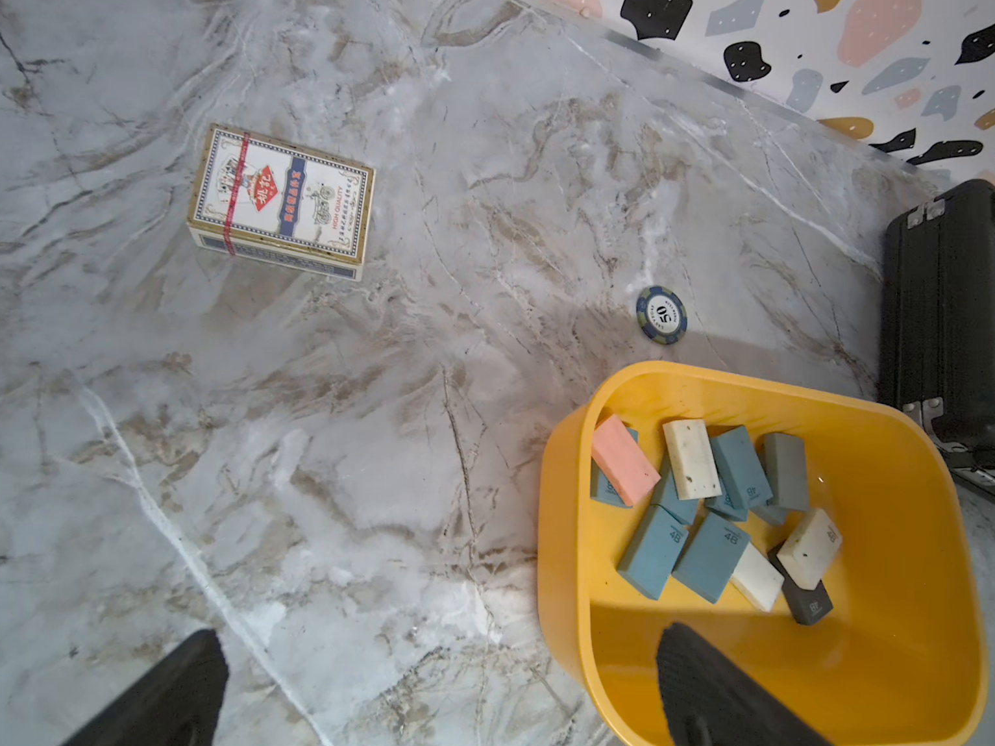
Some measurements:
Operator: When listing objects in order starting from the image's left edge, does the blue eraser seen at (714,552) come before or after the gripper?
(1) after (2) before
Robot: (1)
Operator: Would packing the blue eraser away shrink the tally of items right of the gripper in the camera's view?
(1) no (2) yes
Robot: (2)
